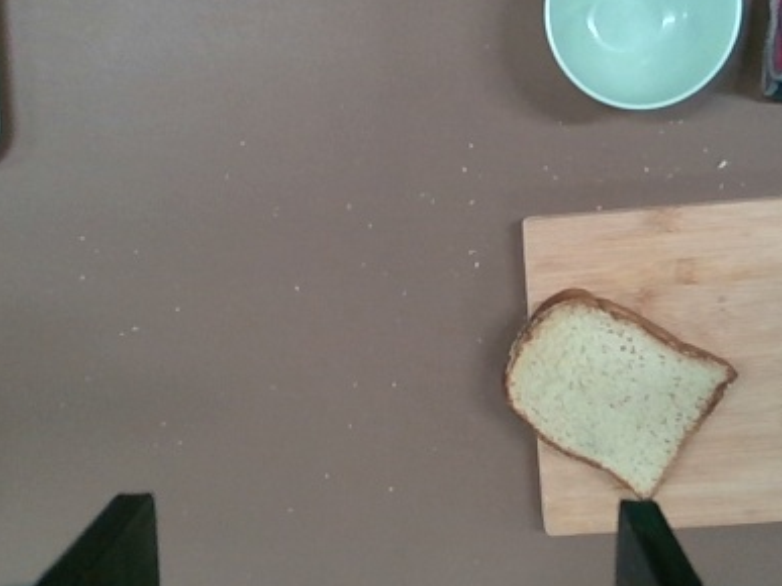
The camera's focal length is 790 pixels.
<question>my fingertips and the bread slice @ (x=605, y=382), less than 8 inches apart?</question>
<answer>no</answer>
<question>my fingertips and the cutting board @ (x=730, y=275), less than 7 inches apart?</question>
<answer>no</answer>
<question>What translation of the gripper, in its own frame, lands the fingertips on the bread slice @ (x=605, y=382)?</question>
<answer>right 4.9 inches, down 3.4 inches, forward 14.5 inches</answer>
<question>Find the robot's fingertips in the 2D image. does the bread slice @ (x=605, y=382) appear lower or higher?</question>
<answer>higher</answer>
